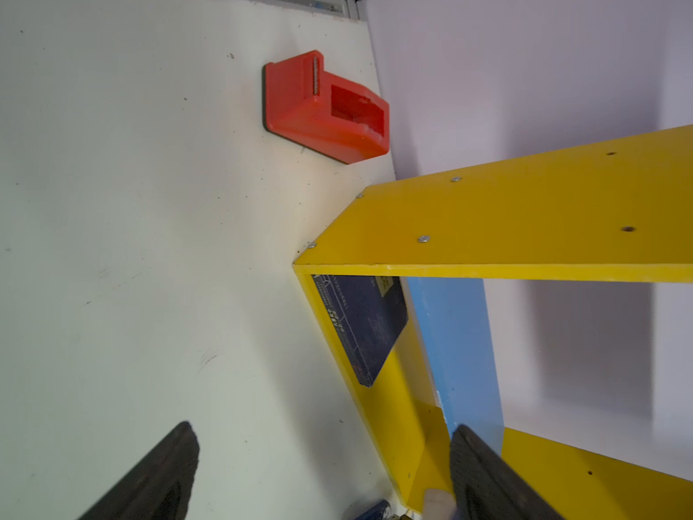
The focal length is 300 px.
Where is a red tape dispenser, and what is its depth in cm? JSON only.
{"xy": [324, 107], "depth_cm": 29.6}
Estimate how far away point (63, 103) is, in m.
0.191
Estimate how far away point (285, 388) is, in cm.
33.9
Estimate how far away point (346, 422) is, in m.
0.436
